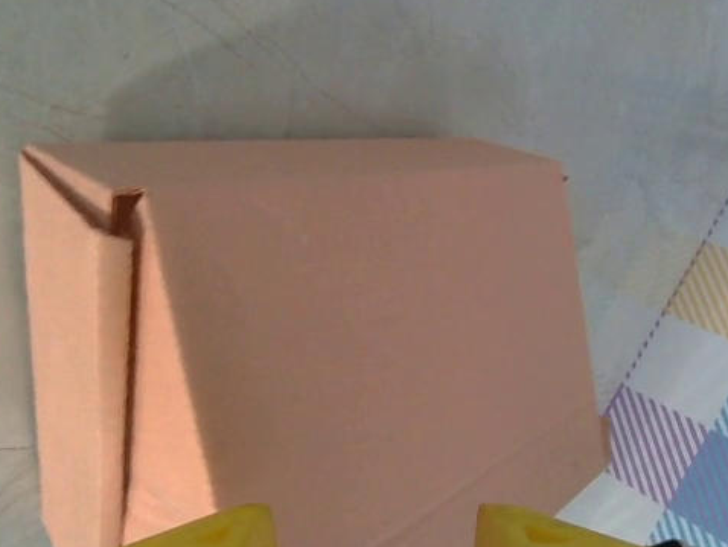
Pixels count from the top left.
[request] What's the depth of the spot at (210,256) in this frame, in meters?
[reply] 0.101m
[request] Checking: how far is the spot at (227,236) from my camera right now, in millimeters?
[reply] 103mm
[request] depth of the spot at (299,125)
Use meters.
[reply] 0.172m
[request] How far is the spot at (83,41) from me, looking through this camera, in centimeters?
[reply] 12.5cm
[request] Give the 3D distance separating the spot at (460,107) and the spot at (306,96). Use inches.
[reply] 2.9in
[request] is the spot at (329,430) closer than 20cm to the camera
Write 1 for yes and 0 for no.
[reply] 1
